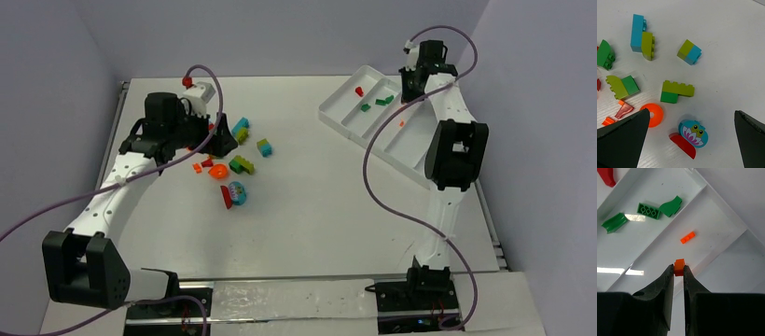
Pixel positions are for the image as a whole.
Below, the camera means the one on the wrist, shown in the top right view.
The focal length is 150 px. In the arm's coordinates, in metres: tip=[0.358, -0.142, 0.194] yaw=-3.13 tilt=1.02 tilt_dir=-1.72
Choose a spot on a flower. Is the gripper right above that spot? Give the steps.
Flower: pixel (694, 133)
Going straight down, the gripper lands at: (673, 112)
Offset right in the picture ~ 0.041 m
Offset up in the picture ~ -0.041 m
Picture right, in the arm's axes = (cos(yaw), sin(yaw)) = (cos(-3.13), sin(-3.13)) = (-1.000, -0.012)
Picture up, in the arm's axes = (-sin(yaw), cos(yaw)) = (0.012, -1.000)
Move = offset right * picture right + offset up * picture up = 0.041 * (-1.000, -0.012) + (-0.041) * (0.012, -1.000) = (-0.041, 0.041) m
Target = tip + move = (0.358, -0.142) + (-0.041, 0.041) = (0.317, -0.101) m
Length of the move = sqrt((-0.041)**2 + 0.041**2) = 0.058 m
Lined up (within 0.02 m)? 0.058 >= 0.02, so no
